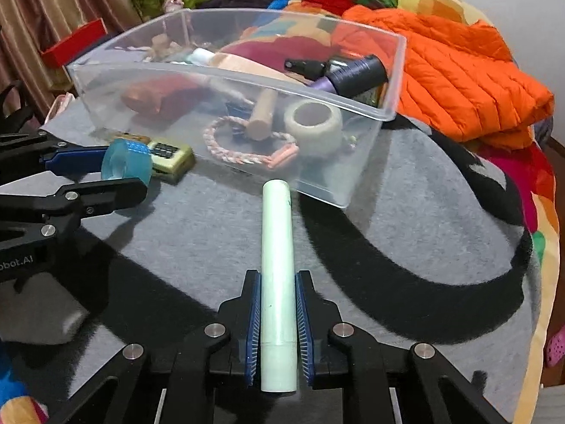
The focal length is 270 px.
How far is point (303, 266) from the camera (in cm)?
13.6
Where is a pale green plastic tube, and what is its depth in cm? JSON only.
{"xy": [277, 269], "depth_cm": 11.7}
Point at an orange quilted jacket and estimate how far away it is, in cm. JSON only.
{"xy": [464, 71], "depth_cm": 30.6}
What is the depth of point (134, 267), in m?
0.13
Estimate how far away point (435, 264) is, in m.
0.14
